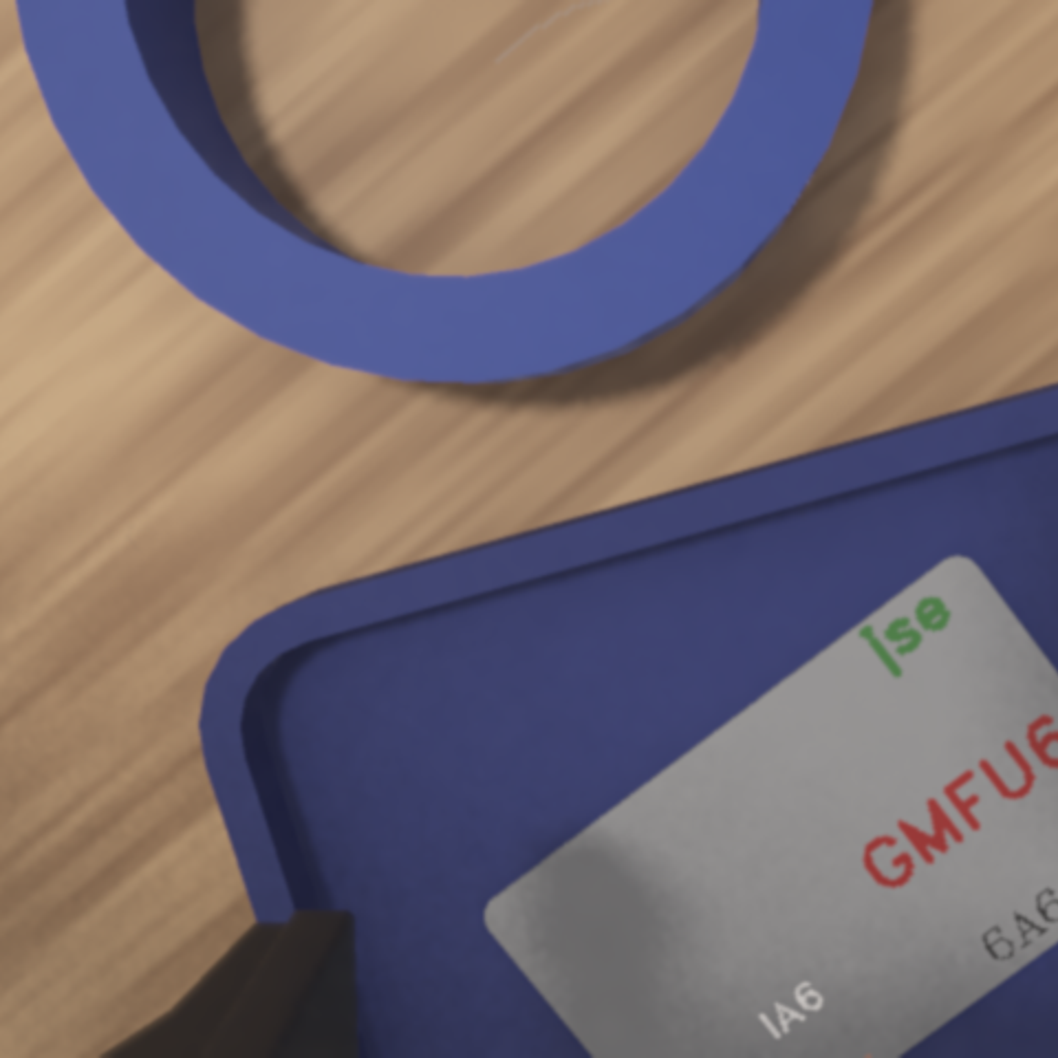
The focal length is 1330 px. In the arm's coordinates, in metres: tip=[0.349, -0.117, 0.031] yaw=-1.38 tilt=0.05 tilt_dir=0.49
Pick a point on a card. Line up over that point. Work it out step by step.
Card: pixel (843, 849)
Where the gripper would land: (748, 804)
Gap right in the image ≈ 0.014 m
Gap up in the image ≈ -0.007 m
Image right, in the arm's axes = (cos(yaw), sin(yaw)) = (cos(-1.38), sin(-1.38)) = (0.190, -0.982)
Image up, in the arm's axes = (-sin(yaw), cos(yaw)) = (0.982, 0.190)
Move = gap right * image right + gap up * image up = 0.014 * (0.190, -0.982) + (-0.007) * (0.982, 0.190) = (-0.004, -0.015) m
Goal = tip + move = (0.349, -0.117) + (-0.004, -0.015) = (0.345, -0.132) m
Length of the move = sqrt((-0.004)^2 + (-0.015)^2) = 0.016 m
Lined up before the move (within 0.02 m)? 0.016 < 0.02, so yes
